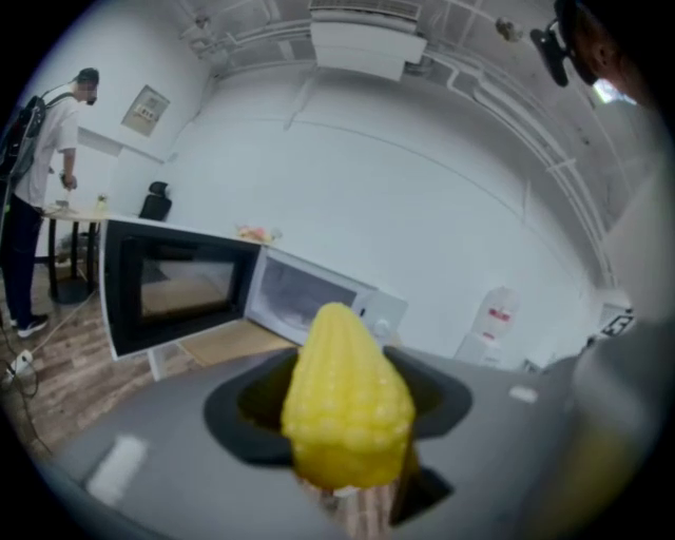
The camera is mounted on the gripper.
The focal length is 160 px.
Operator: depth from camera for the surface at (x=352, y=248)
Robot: about 119.4 centimeters
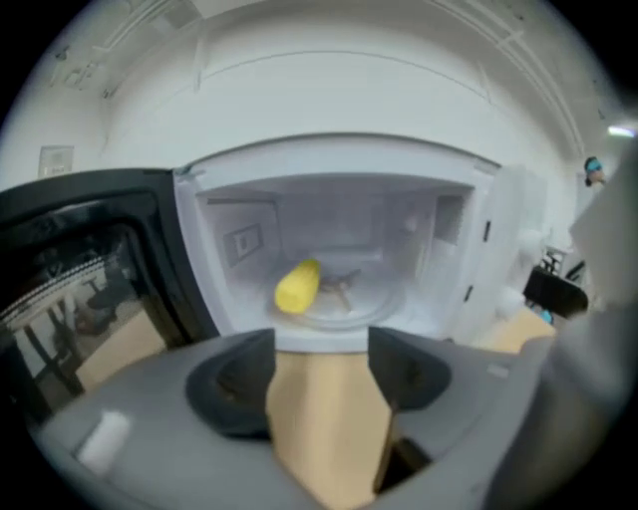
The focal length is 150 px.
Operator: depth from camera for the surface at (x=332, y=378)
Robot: about 15.5 centimeters
